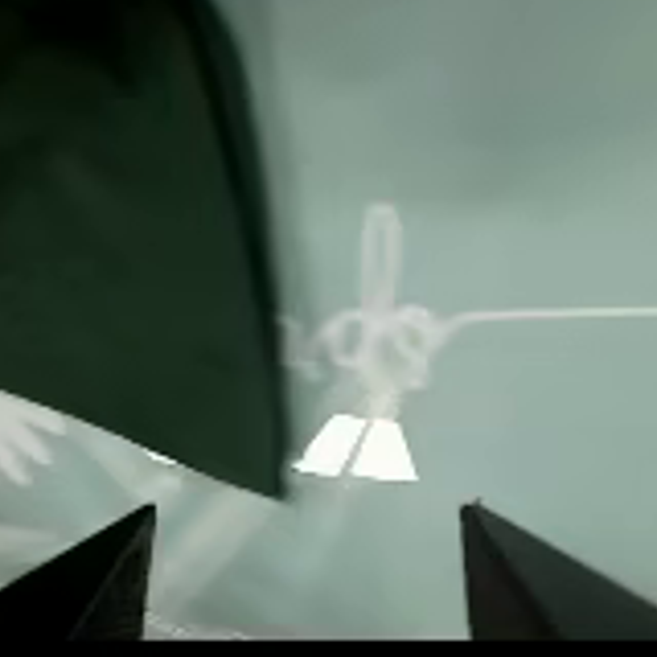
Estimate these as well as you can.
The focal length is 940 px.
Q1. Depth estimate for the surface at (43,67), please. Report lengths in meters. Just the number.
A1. 0.233

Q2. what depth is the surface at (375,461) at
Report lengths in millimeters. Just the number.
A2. 253

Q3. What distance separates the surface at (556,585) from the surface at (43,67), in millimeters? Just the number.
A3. 172

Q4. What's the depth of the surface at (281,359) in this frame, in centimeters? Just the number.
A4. 25.0

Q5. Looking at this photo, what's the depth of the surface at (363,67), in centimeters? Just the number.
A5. 20.0

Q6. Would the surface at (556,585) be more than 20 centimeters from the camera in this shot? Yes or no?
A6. No

